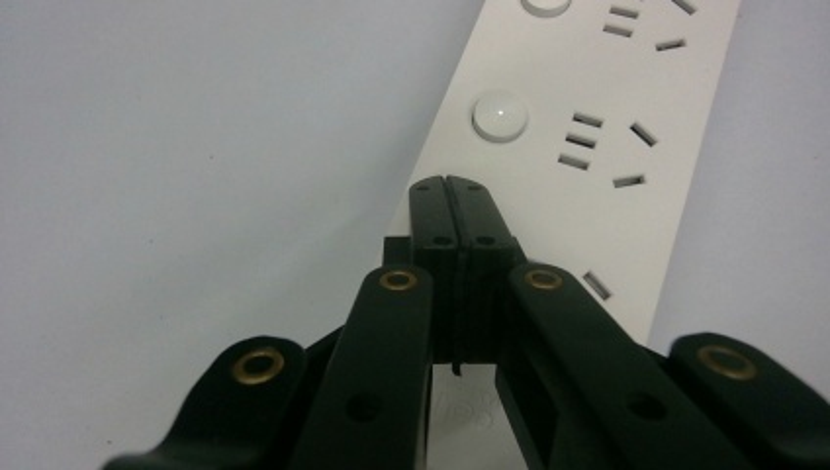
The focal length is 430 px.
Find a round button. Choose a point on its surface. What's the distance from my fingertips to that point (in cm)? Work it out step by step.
Where the fingertips would meet: at (453, 242), depth: about 11.2 cm
Round button: at (500, 112), depth: about 12.1 cm
Forward = object depth - fingertip depth = 12.1 - 11.2 = 0.9 cm
Right of the fingertips: about 1.4 cm
Down from the fingertips: about -3.7 cm
Distance = sqrt(forward^2 + right^2 + down^2) = sqrt(0.9^2 + 1.4^2 + (-3.7)^2) = 4.1 cm
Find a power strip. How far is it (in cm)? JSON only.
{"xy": [568, 124], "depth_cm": 11.9}
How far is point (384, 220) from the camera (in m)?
0.150
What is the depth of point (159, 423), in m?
0.139
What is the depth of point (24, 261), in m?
0.163
